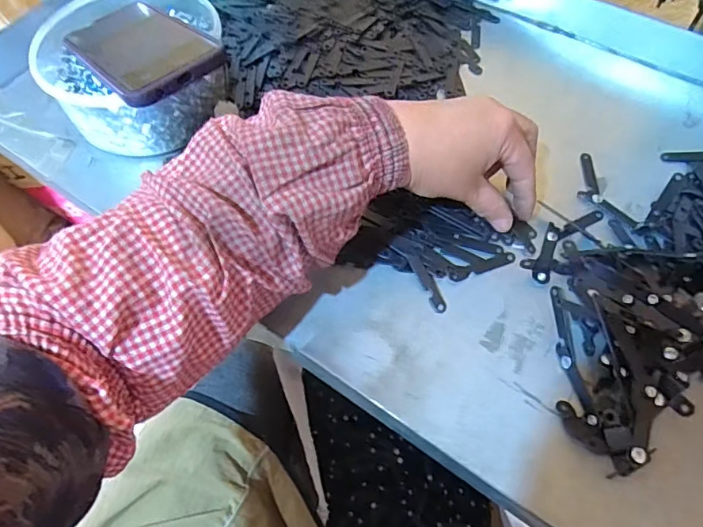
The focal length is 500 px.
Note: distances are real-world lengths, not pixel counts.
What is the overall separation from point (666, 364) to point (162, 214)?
30.4cm

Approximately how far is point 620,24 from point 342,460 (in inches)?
22.86

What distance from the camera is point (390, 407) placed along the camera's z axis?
310mm

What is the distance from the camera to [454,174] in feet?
1.020

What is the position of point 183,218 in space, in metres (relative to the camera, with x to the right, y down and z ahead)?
(-0.088, -0.024, 0.258)

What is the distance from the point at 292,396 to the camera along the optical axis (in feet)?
1.675

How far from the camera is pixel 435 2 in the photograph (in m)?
0.498

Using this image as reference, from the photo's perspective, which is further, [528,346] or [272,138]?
[528,346]

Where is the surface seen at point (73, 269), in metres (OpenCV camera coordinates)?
(-0.133, 0.003, 0.237)

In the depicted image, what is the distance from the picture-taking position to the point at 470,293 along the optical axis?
34.6 cm

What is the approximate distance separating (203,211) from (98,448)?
123 millimetres

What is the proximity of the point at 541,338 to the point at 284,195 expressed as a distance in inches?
7.65

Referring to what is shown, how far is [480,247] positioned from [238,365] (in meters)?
0.286

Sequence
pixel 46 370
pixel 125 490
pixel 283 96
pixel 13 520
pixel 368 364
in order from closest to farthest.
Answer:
1. pixel 13 520
2. pixel 46 370
3. pixel 283 96
4. pixel 368 364
5. pixel 125 490

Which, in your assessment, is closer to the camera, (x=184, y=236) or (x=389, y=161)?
(x=184, y=236)

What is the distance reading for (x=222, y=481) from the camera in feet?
1.481

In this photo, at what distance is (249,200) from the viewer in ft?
0.877

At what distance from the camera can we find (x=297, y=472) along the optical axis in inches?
18.52

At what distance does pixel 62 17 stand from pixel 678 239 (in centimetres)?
51.6

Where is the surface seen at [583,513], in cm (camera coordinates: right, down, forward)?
(12.9, 13.9, 27.6)

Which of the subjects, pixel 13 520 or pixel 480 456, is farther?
pixel 480 456

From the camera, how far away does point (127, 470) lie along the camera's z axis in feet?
1.481

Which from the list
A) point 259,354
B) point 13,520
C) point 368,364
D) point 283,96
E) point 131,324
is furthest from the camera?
point 259,354
